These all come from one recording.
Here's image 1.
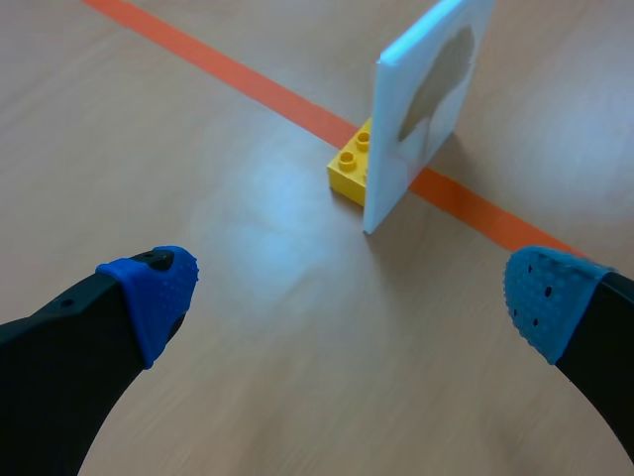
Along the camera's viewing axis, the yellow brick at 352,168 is 7.8 inches out.
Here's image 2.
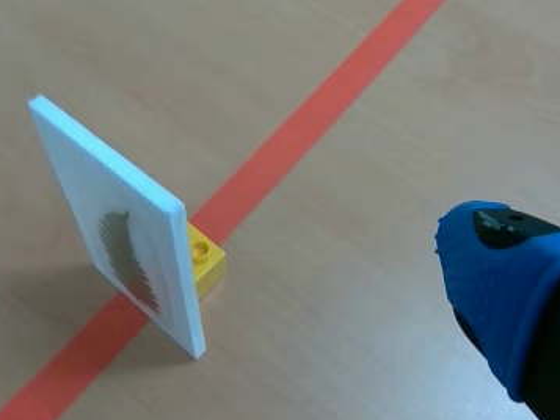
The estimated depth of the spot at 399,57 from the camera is 13.8 inches.
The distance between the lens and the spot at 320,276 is 11.1 inches.
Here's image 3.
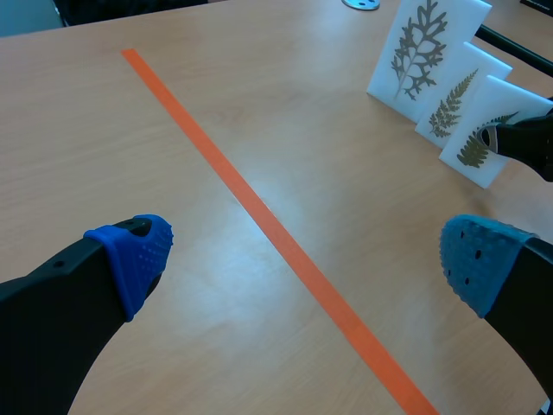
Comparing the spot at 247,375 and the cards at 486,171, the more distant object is the cards at 486,171.
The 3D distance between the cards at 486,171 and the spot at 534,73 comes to 12.9 inches.
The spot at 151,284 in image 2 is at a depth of 8.9 inches.
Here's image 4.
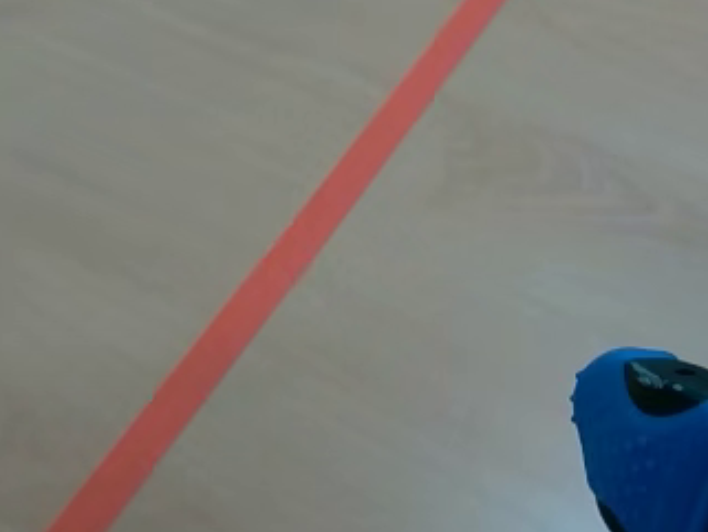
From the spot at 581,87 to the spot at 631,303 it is 5.4 inches.
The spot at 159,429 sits 13.5 inches from the camera.
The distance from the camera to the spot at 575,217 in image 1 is 7.8 inches.
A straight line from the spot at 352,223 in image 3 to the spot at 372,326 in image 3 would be 3.8 inches long.
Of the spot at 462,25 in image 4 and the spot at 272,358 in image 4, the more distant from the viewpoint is the spot at 462,25 in image 4.
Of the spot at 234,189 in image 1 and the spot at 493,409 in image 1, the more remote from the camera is the spot at 234,189 in image 1.
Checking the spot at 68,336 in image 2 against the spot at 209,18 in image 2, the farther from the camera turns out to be the spot at 209,18 in image 2.
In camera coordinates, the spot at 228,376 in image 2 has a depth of 10.1 inches.
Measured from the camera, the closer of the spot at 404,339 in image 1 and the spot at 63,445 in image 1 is the spot at 63,445 in image 1.
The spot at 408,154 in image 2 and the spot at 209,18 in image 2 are 5.7 inches apart.
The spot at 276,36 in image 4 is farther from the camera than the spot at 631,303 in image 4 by 4.9 inches.
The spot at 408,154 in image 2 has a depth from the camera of 12.5 inches.
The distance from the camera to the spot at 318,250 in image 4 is 15.6 inches.
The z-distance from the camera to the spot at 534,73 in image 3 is 21.4 inches.
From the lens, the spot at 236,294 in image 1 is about 7.6 inches away.
